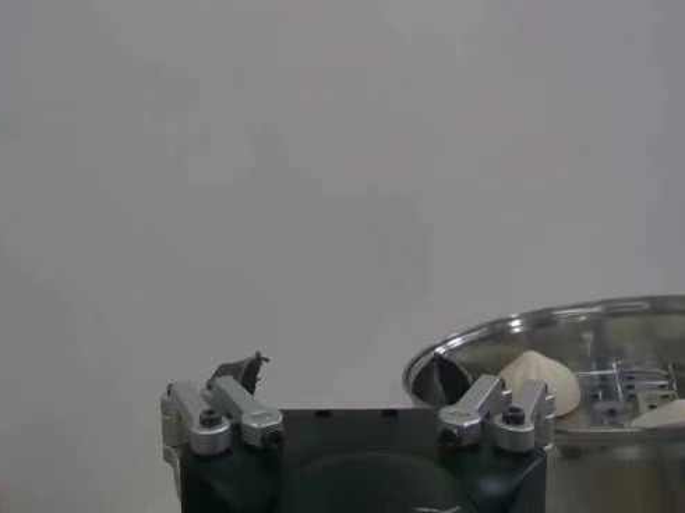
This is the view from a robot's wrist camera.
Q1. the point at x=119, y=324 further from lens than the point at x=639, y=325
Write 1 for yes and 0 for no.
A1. 1

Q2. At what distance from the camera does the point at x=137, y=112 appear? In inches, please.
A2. 24.0

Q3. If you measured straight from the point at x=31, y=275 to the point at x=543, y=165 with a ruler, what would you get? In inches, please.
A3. 29.2

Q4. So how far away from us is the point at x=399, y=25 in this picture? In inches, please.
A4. 24.8

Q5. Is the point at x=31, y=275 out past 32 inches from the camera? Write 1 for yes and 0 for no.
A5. 0

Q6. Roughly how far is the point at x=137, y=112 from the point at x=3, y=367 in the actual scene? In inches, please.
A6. 15.9

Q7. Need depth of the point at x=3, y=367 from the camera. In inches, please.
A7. 24.5

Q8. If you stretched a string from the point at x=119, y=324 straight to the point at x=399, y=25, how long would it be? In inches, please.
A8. 22.4

